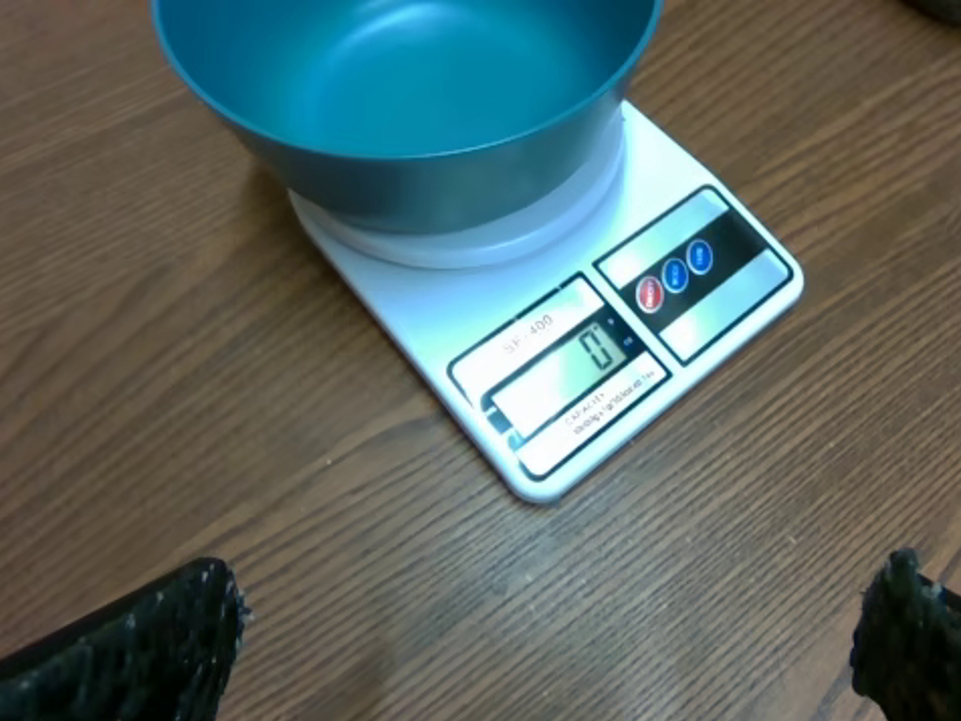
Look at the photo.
- distance from fingertips to the light blue bowl at pixel column 422, row 112 (centimeters): 23
- the white scale at pixel column 566, row 312 from gripper fingertips (centimeters): 17
